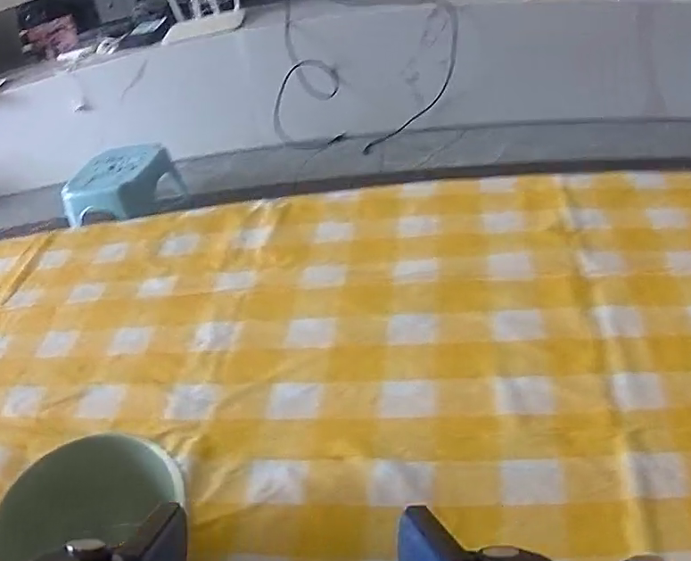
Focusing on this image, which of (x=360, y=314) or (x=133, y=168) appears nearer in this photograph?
(x=360, y=314)

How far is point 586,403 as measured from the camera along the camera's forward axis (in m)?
0.325

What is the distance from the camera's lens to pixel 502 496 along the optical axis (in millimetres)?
289

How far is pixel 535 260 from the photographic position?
1.390 feet

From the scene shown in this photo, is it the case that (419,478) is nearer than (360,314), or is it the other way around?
(419,478)

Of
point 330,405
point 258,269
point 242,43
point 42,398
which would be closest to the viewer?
point 330,405

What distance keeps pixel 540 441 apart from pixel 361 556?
10.4cm

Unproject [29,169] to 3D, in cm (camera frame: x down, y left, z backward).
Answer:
(-31.1, 82.3, -161.5)

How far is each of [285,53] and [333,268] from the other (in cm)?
109.5

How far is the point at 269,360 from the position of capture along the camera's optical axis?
0.388m

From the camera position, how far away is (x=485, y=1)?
1338mm

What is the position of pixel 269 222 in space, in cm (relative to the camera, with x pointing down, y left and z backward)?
(-4.5, 5.8, -51.3)

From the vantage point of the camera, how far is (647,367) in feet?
1.102

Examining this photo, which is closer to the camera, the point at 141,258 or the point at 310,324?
the point at 310,324

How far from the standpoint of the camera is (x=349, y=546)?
281mm

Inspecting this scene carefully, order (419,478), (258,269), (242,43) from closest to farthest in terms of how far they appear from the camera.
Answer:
(419,478) → (258,269) → (242,43)

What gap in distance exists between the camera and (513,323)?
1.247 feet

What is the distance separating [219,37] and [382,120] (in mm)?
410

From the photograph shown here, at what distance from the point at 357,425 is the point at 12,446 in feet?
0.685

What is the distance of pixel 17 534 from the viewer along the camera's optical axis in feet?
0.845

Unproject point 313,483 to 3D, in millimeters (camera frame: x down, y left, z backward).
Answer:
(97, 15, -311)

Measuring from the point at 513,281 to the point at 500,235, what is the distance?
0.050 metres

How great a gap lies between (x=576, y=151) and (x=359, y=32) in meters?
0.523
